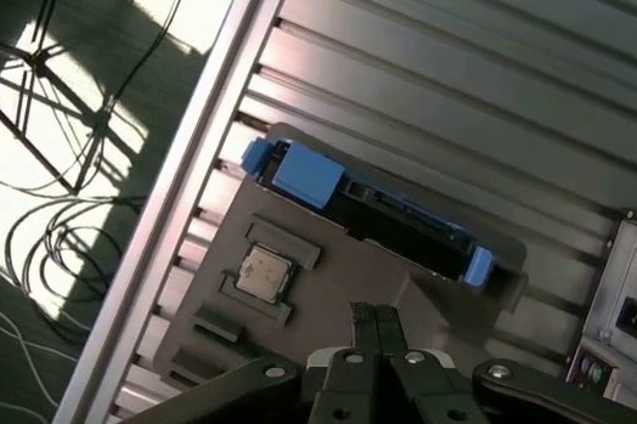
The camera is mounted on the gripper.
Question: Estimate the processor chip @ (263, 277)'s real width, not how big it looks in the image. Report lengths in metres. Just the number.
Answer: 0.035

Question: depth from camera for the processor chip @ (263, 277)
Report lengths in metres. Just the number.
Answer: 0.346

